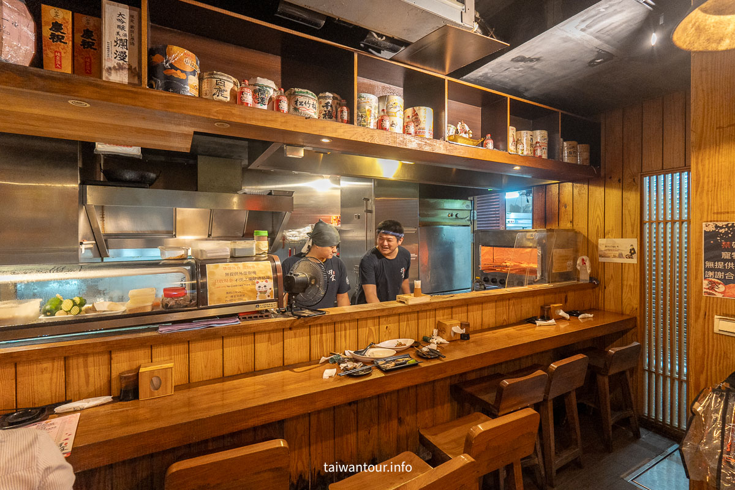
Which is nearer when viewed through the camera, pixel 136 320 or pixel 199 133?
pixel 136 320

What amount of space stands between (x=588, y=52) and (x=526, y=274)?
1.97 meters

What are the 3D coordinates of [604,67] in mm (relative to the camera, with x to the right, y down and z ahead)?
(1841, -1380, 2566)

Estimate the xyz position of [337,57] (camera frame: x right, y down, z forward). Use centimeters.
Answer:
(-19, -118, 209)

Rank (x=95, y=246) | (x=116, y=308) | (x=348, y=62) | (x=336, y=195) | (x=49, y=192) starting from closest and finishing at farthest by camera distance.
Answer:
(x=116, y=308) → (x=348, y=62) → (x=49, y=192) → (x=95, y=246) → (x=336, y=195)

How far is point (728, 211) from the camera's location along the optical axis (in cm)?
186

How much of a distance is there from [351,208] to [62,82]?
125 inches

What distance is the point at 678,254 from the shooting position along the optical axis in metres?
3.07

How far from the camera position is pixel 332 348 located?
7.02ft

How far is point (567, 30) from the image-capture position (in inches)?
81.7

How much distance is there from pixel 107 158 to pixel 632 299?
209 inches

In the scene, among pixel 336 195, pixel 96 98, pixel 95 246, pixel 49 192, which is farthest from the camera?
pixel 336 195

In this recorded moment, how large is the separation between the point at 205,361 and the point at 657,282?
398 centimetres

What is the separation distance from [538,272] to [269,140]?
2826 mm

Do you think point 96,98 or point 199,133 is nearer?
point 96,98

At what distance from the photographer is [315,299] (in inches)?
111

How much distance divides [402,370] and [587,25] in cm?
236

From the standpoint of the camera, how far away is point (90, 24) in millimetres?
1438

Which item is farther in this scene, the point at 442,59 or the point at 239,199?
the point at 239,199

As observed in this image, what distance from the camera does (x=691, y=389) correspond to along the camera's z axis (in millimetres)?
2045

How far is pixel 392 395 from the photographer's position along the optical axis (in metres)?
2.18

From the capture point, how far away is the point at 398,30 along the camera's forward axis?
2002 millimetres

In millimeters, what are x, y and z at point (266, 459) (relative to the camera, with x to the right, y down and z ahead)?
(-369, 784, 1211)
